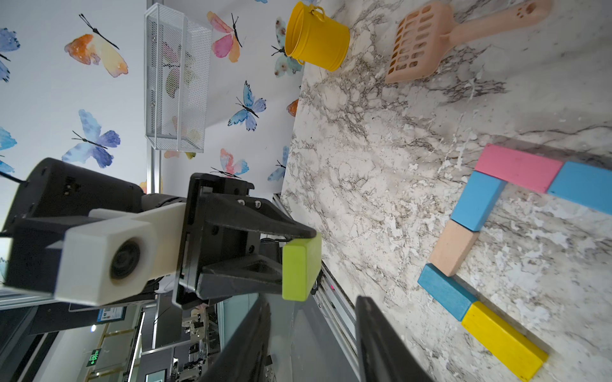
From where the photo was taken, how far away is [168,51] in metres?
0.528

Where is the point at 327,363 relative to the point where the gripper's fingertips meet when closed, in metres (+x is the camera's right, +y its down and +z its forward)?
(0.044, 0.316, 0.389)

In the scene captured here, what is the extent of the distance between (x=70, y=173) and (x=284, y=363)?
30.05 inches

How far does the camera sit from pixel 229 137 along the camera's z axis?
2.288 feet

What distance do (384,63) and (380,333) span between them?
1.349 feet

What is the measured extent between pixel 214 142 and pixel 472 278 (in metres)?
0.696

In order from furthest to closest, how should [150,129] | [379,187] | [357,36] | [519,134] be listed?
[150,129] → [357,36] → [379,187] → [519,134]

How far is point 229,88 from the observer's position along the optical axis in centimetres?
64.8

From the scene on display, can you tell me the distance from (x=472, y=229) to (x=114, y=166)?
2.650 feet

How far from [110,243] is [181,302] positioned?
95 mm

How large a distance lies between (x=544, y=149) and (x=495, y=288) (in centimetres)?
13.9

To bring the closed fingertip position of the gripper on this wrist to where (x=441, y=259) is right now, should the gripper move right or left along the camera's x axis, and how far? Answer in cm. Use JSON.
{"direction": "right", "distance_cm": 16.6}

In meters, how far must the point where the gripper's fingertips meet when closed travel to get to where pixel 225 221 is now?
0.086

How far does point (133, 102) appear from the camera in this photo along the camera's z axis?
56.0 cm

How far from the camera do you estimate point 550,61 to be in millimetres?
201

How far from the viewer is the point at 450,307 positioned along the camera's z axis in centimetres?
25.4

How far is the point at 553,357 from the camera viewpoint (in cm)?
19.1

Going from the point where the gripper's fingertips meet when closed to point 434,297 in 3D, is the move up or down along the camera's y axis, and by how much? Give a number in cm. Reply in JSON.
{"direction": "down", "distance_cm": 7.6}

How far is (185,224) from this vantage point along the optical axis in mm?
163

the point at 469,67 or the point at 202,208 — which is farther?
the point at 469,67

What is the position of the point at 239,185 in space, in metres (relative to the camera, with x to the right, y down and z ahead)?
(-0.060, -0.004, 0.191)

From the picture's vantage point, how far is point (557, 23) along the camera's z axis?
0.647 feet

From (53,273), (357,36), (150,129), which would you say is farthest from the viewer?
(150,129)

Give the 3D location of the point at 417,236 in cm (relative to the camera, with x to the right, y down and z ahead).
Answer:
(15.9, 6.3, 31.0)

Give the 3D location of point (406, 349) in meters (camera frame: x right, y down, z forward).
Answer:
(0.031, 0.047, 0.068)

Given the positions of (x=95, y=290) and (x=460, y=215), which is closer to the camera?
(x=95, y=290)
